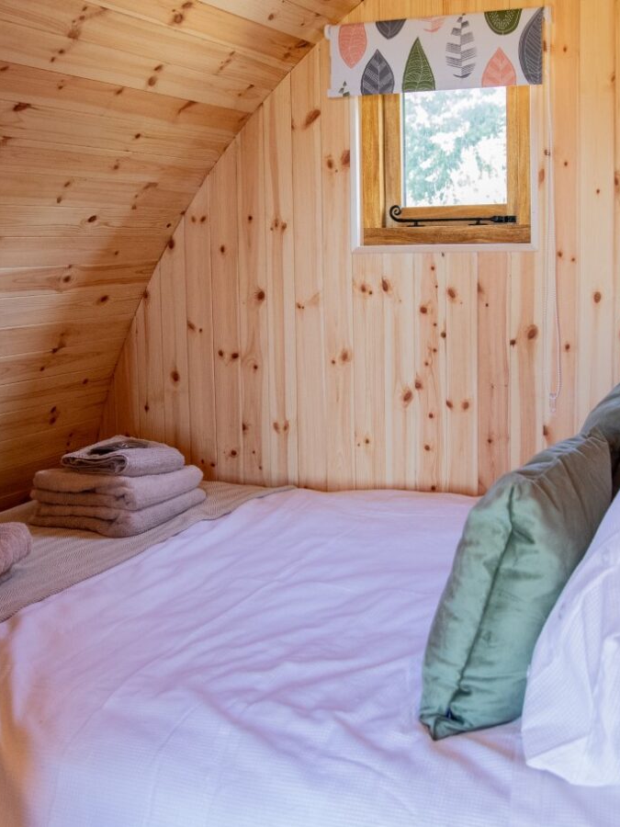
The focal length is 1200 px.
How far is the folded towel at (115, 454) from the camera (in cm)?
315.2
